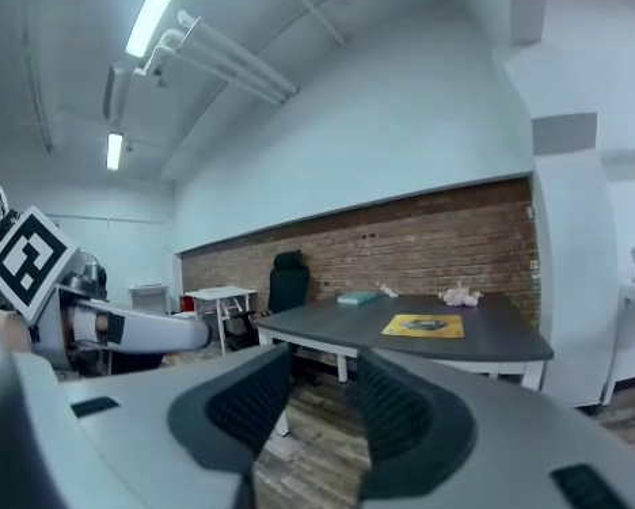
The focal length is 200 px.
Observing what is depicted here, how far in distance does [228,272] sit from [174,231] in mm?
2382

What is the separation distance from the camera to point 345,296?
1.356 meters

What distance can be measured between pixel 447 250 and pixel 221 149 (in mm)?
3077

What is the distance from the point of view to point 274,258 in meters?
2.112

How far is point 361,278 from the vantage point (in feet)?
5.007

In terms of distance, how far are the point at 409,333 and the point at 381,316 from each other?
0.815ft

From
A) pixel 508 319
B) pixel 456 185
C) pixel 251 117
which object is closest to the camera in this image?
pixel 508 319

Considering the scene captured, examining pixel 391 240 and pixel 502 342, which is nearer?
pixel 502 342

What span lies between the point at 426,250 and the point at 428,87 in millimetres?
1132

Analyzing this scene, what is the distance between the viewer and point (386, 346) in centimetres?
60.5

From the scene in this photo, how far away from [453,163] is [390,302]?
0.921 m

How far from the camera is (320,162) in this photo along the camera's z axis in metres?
1.578

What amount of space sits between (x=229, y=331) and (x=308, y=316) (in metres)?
2.002

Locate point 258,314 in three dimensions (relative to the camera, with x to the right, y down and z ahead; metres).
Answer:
(-0.690, 0.700, 2.311)

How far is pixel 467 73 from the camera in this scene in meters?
0.865

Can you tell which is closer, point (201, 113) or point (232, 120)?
point (201, 113)

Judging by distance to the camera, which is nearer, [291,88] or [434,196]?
[434,196]

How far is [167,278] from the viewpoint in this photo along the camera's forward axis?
3.811 meters

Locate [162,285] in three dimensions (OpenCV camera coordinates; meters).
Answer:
(-3.055, 0.638, 3.491)

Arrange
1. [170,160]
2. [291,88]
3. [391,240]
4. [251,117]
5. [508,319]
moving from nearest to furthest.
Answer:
[508,319] → [391,240] → [291,88] → [251,117] → [170,160]

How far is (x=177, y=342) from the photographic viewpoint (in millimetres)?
129

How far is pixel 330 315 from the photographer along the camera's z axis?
3.420ft

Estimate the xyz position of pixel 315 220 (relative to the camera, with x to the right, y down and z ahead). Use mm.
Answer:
(-19, -300, 1787)
